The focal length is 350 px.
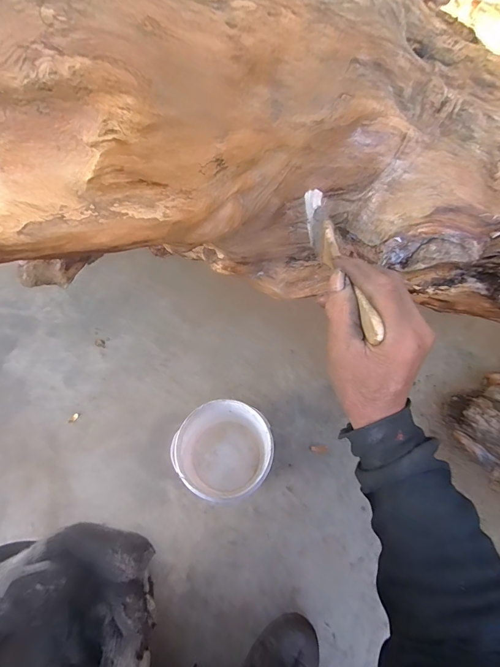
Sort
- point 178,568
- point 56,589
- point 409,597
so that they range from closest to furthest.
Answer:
point 56,589 < point 409,597 < point 178,568

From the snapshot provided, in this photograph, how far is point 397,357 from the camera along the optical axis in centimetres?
24.4

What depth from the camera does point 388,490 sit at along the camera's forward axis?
0.281 metres

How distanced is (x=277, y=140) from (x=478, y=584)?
0.386m

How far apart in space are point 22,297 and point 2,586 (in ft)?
2.663

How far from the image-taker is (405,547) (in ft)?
0.907

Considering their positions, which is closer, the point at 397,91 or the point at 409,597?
the point at 409,597

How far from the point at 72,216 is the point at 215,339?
581mm

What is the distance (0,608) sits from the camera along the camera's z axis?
0.578ft

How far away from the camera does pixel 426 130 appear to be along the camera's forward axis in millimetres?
349

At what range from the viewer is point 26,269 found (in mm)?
477

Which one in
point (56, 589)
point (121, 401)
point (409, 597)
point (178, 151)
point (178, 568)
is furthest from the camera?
point (121, 401)

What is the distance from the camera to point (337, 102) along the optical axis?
0.308 meters

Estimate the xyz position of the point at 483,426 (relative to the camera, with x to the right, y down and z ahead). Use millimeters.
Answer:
(451, 181, 669)

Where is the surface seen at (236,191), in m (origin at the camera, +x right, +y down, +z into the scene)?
(-0.013, -0.136, 0.331)

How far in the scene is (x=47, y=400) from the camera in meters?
0.730

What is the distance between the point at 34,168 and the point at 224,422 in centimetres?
57.5

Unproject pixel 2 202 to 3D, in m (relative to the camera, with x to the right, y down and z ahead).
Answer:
(-0.134, -0.071, 0.187)

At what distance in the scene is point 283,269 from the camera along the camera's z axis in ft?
1.605

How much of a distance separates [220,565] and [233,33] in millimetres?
741

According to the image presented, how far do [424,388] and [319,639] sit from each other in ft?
1.718

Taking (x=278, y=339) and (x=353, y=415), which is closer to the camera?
(x=353, y=415)

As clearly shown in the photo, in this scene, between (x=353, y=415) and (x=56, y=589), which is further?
(x=353, y=415)
